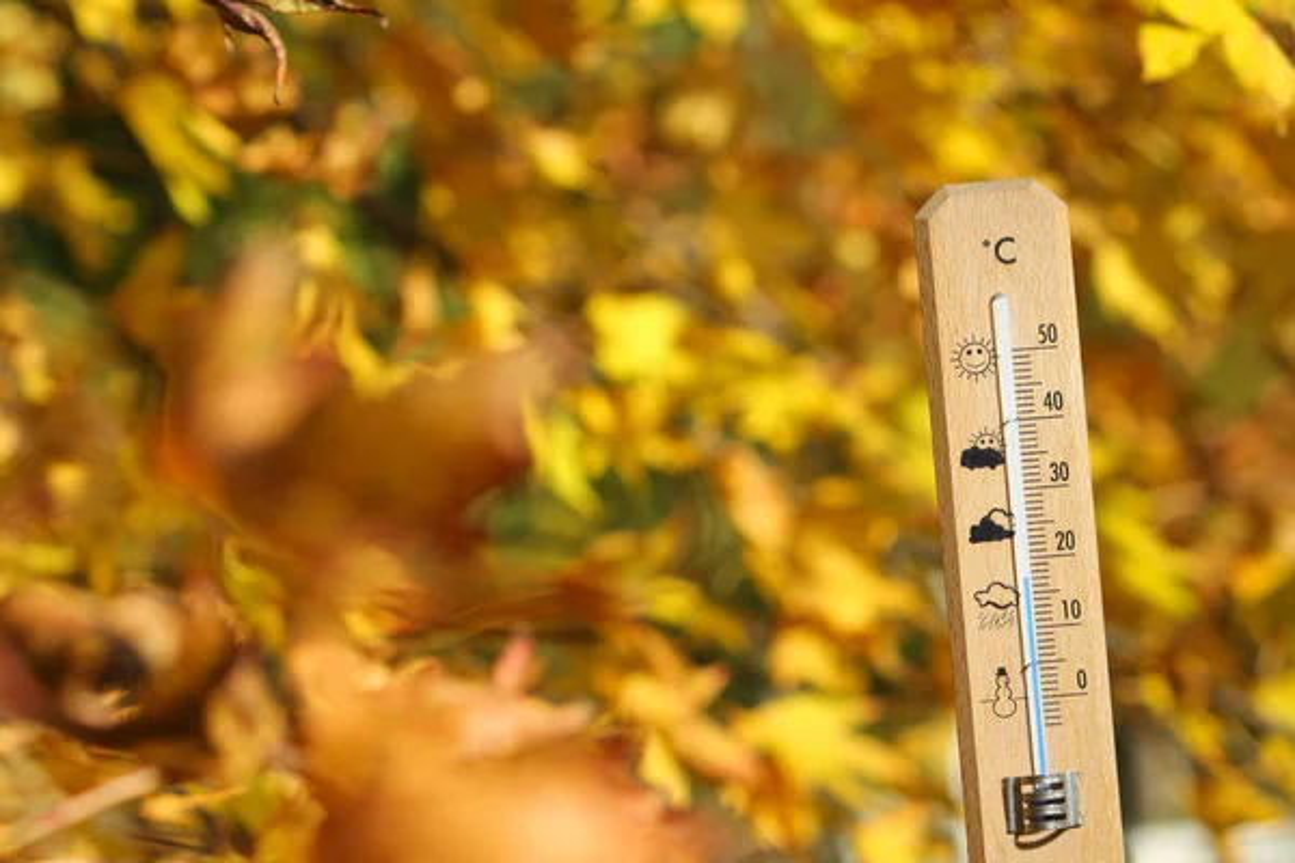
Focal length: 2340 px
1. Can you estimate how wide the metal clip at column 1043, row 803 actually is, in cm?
Best guess: 1.7 centimetres.
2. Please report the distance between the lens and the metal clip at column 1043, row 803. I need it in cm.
Depth: 55.3 centimetres.
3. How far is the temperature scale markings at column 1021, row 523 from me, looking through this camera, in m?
Somewhere near 0.559 metres.
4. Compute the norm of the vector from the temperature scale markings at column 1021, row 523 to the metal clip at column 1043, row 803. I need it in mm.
Estimated: 66 millimetres.
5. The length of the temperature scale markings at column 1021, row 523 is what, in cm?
Roughly 11.5 centimetres.
